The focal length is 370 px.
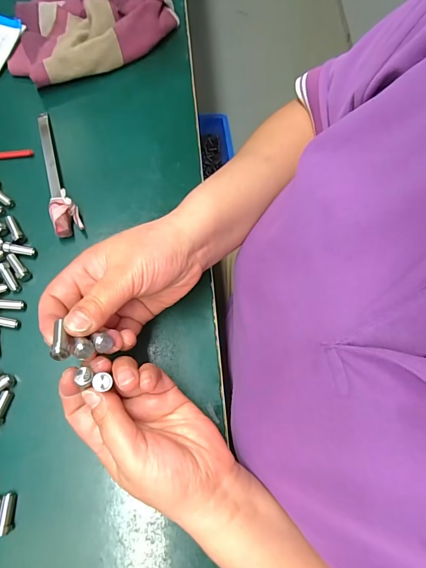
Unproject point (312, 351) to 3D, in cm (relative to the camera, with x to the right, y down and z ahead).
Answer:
(5.8, 4.2, 22.4)

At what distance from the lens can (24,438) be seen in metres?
0.274

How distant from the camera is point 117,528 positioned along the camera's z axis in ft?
0.838

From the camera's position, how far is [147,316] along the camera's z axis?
279mm

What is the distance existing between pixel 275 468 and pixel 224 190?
7.72 inches

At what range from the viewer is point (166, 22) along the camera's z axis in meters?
0.404

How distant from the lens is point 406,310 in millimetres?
191

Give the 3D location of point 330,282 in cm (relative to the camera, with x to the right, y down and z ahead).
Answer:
(6.8, 0.0, 22.4)

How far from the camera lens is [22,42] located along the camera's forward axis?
0.392 m

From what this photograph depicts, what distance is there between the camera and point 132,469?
200mm

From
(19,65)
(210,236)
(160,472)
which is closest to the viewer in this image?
(160,472)

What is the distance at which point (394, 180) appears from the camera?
20.9 centimetres

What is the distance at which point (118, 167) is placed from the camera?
357mm

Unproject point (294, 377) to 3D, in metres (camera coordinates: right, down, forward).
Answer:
(0.049, 0.059, 0.231)

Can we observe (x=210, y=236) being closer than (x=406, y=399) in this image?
No

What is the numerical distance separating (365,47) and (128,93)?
22.3cm

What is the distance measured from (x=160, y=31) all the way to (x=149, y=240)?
0.280 meters

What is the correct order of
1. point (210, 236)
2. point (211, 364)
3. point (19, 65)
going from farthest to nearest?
point (19, 65) → point (211, 364) → point (210, 236)

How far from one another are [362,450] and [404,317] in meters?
0.072

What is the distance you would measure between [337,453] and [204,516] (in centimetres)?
8.7

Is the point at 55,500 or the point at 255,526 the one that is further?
the point at 55,500

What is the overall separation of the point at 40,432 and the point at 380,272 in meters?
0.269
